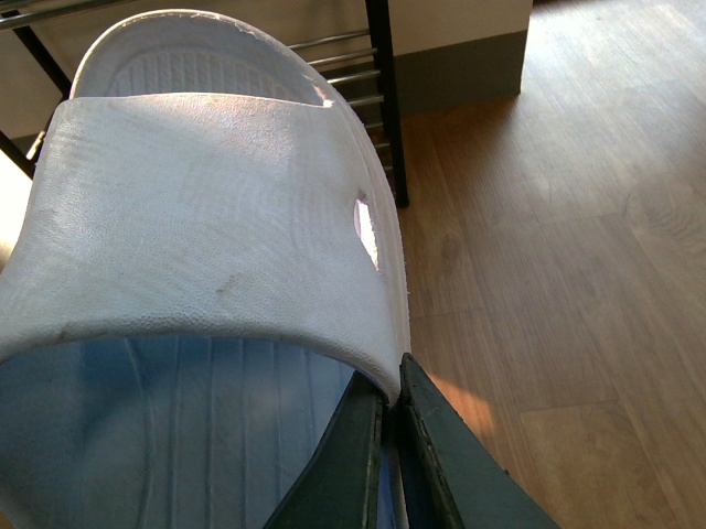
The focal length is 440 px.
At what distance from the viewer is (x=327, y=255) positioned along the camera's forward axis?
0.281 ft

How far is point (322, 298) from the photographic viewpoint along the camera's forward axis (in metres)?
0.078

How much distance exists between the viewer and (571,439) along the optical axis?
49.8 cm

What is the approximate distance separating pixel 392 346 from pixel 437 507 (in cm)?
2.9

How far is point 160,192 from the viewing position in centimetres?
8.4

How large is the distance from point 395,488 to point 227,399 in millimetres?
56

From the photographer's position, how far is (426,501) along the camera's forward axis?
2.75 inches

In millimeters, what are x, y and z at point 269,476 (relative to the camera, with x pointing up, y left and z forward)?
(-54, 22, 113)

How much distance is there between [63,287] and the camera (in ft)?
0.232

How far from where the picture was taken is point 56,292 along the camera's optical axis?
0.070m

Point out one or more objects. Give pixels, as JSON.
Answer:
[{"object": "shoe rack", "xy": [381, 99]}]

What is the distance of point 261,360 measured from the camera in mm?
130

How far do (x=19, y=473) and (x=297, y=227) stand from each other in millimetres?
86

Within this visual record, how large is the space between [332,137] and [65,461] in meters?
0.101

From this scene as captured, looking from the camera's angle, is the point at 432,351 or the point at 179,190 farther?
the point at 432,351

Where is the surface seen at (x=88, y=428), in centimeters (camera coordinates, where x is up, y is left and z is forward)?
(-4.0, 6.6, 10.8)

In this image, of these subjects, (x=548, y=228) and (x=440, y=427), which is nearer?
(x=440, y=427)

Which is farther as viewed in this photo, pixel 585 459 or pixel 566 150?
pixel 566 150
